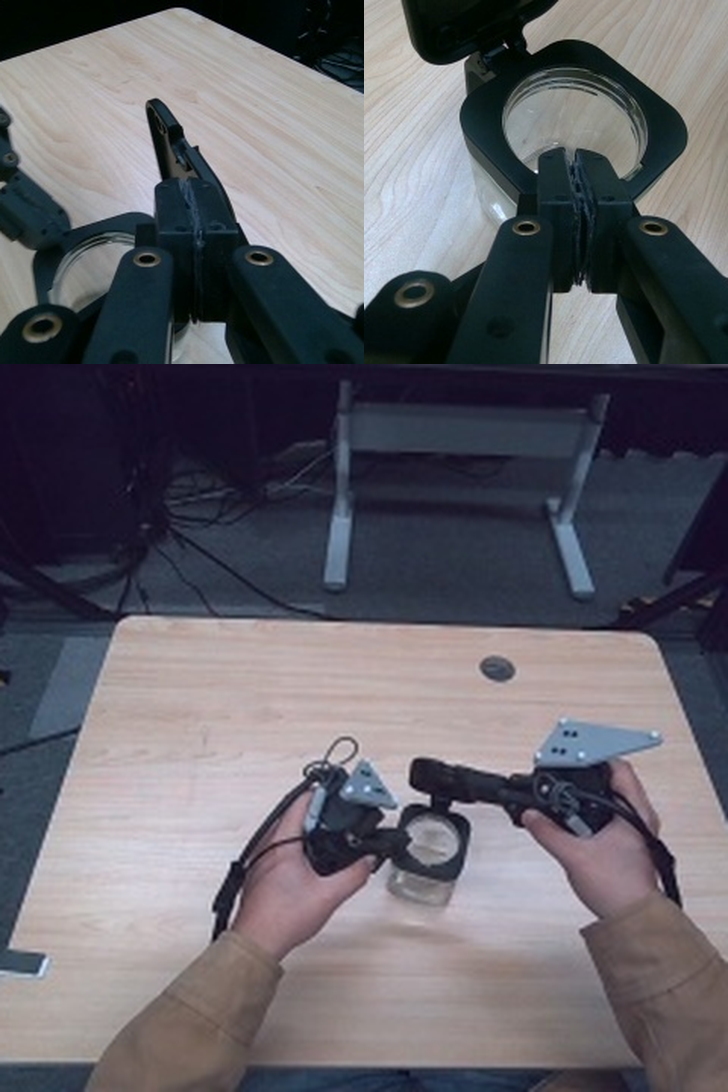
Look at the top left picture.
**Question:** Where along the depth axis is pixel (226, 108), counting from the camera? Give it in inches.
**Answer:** 16.0 inches

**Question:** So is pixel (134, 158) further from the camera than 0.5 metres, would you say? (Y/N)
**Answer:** N

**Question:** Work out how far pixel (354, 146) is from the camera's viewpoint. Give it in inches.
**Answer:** 14.6 inches

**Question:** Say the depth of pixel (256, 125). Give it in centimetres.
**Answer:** 38.8 centimetres

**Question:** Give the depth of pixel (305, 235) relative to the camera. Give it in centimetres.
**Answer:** 28.9 centimetres

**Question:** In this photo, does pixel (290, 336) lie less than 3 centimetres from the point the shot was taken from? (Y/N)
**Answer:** N

